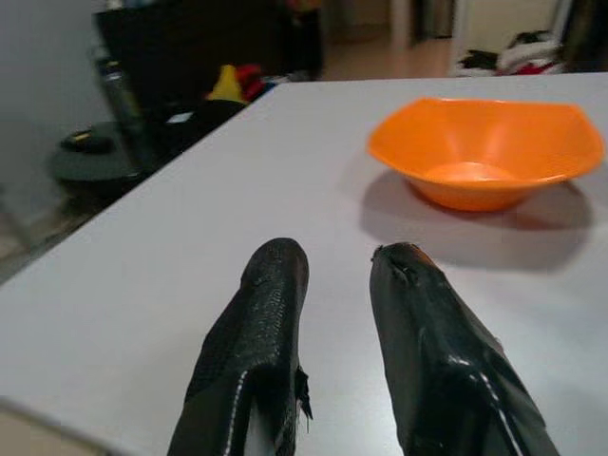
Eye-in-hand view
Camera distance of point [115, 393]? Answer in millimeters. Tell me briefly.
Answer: Depth: 257 mm.
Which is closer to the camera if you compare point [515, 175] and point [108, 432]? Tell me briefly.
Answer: Point [108, 432], it seems.
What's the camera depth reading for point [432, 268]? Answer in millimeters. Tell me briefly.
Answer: That's 76 mm.
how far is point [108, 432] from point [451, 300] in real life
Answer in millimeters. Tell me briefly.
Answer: Close to 251 mm.
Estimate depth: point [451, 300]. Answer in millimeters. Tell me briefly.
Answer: About 67 mm.
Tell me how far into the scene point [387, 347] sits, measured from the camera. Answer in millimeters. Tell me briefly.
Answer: Maybe 81 mm.
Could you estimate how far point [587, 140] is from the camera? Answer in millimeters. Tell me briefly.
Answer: About 328 mm from the camera.
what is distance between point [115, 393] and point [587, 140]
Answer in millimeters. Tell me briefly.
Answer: roughly 412 mm
